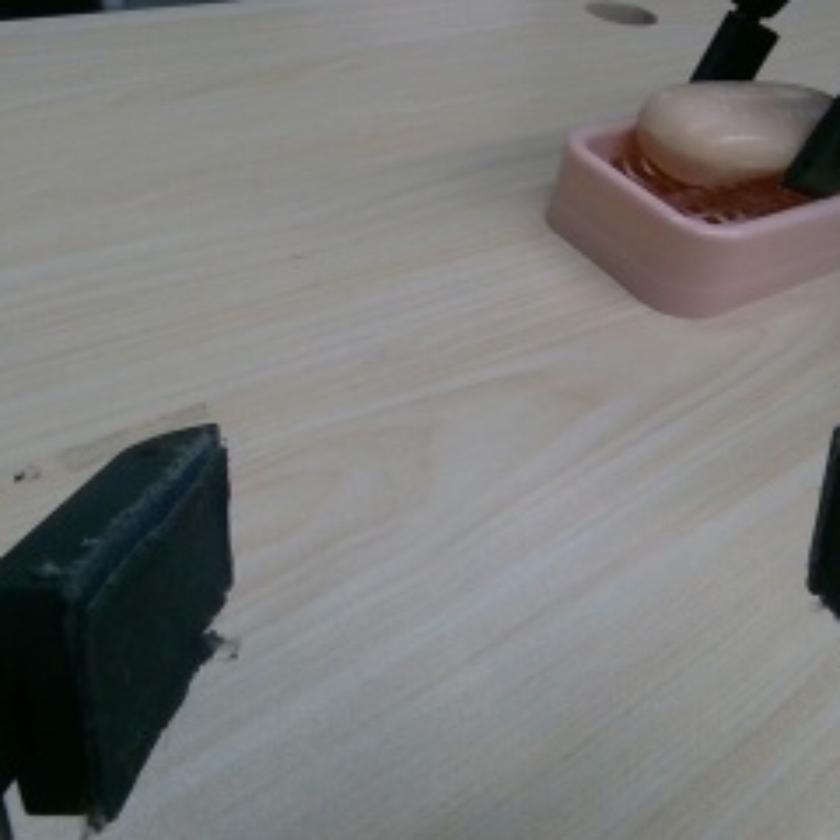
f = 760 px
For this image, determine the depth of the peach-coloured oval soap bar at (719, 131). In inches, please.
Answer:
roughly 10.6 inches
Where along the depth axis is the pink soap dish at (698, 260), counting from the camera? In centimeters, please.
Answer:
roughly 25.6 centimeters
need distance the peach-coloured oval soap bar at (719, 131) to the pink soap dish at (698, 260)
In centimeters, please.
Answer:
roughly 5.3 centimeters
